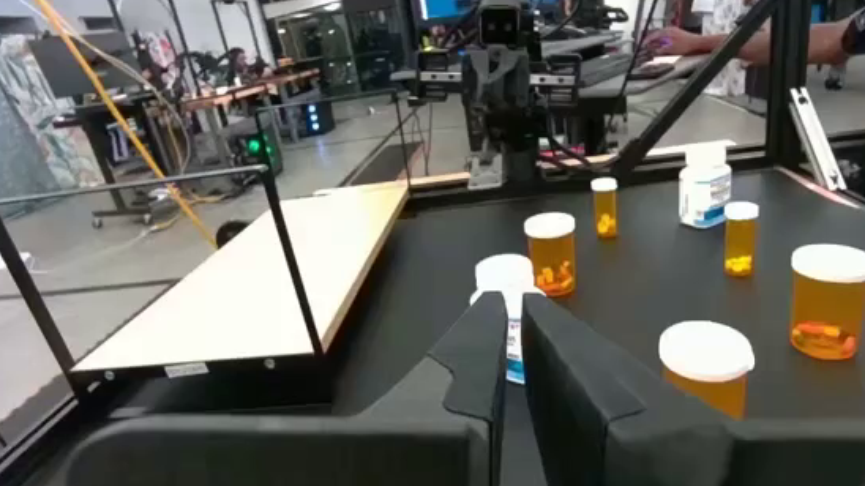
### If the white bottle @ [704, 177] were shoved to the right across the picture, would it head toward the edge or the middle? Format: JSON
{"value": "the edge"}

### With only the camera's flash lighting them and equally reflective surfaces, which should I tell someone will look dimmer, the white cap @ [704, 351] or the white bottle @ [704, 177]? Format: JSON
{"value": "the white bottle"}

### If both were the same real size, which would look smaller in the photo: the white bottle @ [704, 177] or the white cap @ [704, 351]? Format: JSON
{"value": "the white bottle"}

